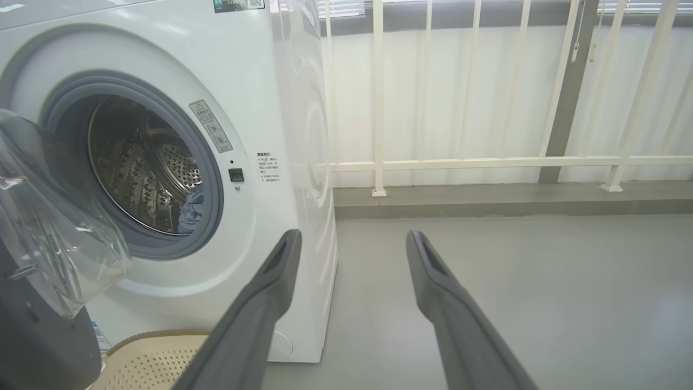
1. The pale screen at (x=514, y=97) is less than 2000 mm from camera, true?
Yes
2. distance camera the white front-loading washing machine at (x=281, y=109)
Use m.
0.376 m
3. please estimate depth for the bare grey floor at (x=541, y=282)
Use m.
0.837 m
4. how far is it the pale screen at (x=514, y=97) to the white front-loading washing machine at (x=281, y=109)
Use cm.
124.4 cm
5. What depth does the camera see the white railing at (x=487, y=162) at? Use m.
1.302 m
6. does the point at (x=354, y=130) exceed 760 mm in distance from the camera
Yes
